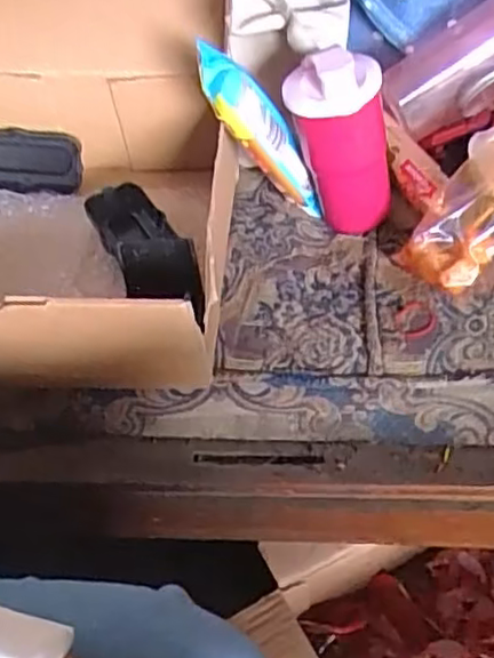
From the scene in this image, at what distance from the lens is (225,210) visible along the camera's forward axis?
0.714 m

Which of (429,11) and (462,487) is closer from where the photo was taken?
(462,487)

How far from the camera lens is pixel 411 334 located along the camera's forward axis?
0.540 m

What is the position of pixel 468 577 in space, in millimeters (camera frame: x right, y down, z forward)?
(218, 245, 698)

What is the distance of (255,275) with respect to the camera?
595 millimetres

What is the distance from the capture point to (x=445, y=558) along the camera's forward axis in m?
0.705

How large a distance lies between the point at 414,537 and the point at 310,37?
0.454m

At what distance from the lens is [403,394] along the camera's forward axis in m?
0.521

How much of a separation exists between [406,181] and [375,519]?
28.5 centimetres

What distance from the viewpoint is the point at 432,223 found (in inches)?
22.65

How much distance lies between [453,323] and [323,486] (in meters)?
0.157

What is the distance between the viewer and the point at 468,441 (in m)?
0.528

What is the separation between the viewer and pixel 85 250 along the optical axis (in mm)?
609

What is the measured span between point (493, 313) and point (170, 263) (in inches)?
9.66

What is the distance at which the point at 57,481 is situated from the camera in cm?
54.6

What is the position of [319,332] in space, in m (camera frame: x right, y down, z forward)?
(0.056, 0.003, 0.556)

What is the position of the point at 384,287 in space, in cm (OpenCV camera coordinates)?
(11.2, -3.3, 58.3)

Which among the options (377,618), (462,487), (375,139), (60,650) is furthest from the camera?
(377,618)

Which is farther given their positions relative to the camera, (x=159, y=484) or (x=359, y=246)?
(x=359, y=246)

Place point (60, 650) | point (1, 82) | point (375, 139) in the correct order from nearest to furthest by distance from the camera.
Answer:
1. point (60, 650)
2. point (375, 139)
3. point (1, 82)

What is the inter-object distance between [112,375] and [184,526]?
0.474 feet

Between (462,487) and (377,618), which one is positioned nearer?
(462,487)

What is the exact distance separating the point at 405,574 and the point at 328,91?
18.44 inches
